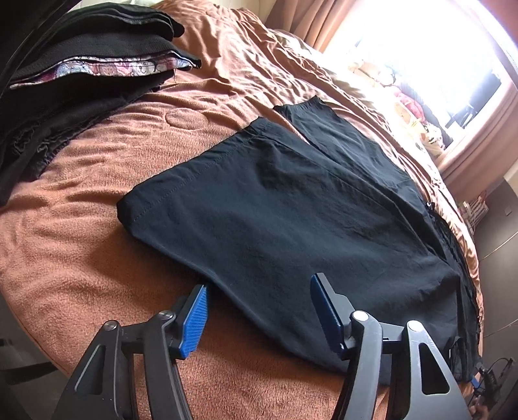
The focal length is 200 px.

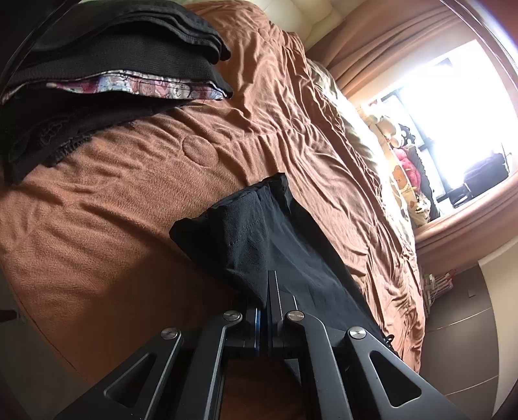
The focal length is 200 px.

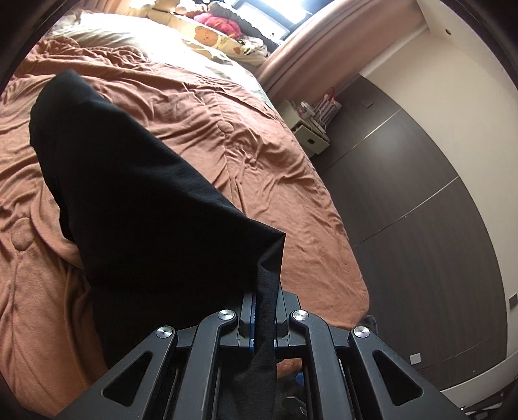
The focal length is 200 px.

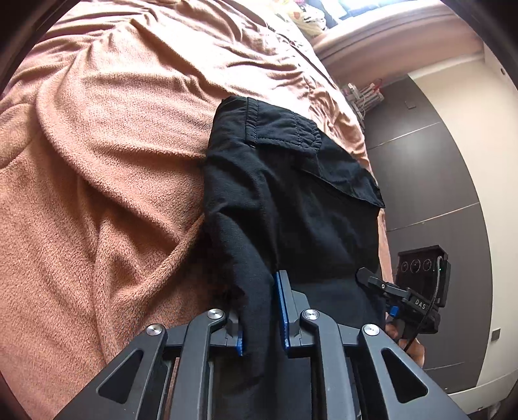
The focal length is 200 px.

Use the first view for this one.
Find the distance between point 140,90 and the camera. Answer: 17.0 cm
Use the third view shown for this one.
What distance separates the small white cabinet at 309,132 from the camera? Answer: 144.9 cm
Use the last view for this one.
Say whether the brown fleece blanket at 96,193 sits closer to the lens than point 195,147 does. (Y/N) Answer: Y
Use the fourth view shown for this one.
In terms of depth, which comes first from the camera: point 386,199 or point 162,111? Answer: point 162,111
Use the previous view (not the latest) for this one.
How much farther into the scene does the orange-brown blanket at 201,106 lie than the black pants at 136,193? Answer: 41.8 cm
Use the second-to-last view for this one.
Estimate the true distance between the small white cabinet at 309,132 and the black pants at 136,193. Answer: 159.1 cm
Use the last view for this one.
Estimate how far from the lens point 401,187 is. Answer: 117.2 cm
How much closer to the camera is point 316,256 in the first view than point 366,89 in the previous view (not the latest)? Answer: 114.8 cm
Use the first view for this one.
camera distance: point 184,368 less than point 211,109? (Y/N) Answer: Y
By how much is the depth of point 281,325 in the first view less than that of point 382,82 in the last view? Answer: 107.7 cm
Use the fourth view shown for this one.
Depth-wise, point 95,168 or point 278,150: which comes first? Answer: point 95,168
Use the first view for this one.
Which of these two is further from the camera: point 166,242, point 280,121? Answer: point 280,121
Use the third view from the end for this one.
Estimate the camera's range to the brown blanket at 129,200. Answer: 15.4 cm
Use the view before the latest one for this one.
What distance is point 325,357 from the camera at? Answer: 5.2 cm
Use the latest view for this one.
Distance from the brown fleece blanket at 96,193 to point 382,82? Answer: 203.6 cm
